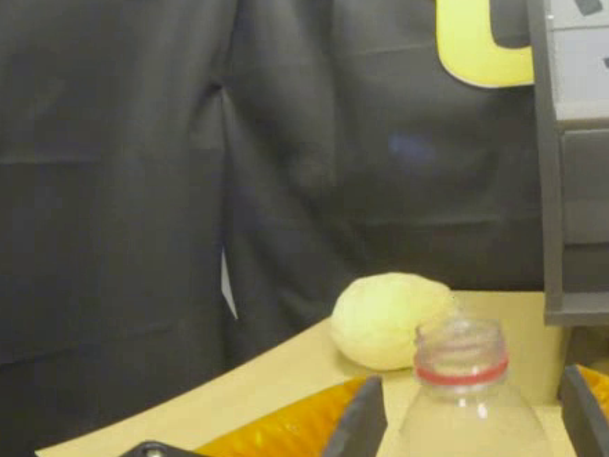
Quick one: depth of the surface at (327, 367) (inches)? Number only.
24.2

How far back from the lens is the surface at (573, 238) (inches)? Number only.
22.8

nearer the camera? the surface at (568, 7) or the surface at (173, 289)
surface at (568, 7)

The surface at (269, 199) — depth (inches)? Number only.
42.4

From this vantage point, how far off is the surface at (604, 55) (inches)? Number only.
19.6

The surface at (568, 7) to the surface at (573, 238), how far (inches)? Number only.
16.8

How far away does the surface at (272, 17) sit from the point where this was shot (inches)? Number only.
39.2

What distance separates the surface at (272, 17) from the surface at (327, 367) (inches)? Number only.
35.5

